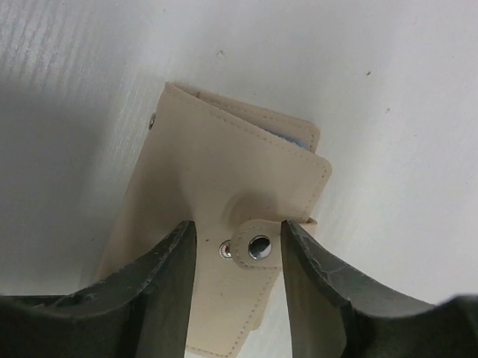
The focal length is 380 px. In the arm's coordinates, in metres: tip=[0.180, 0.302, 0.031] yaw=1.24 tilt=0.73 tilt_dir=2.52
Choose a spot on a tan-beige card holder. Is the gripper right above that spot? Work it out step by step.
Tan-beige card holder: at (231, 173)
Going straight down, the gripper lands at: (230, 219)
Error right in the picture ~ 0.000 m
Error up in the picture ~ 0.020 m
Picture right, in the arm's axes = (cos(yaw), sin(yaw)) = (cos(1.24), sin(1.24)) = (0.325, 0.946)
Picture up, in the arm's axes = (-sin(yaw), cos(yaw)) = (-0.946, 0.325)
Move = error right * picture right + error up * picture up = 0.000 * (0.325, 0.946) + 0.020 * (-0.946, 0.325) = (-0.019, 0.007) m
Goal = tip + move = (0.180, 0.302) + (-0.019, 0.007) = (0.161, 0.309) m
Length of the move = sqrt((-0.019)**2 + 0.007**2) = 0.02025 m
Lined up (within 0.02 m)? 0.02025 >= 0.02, so no
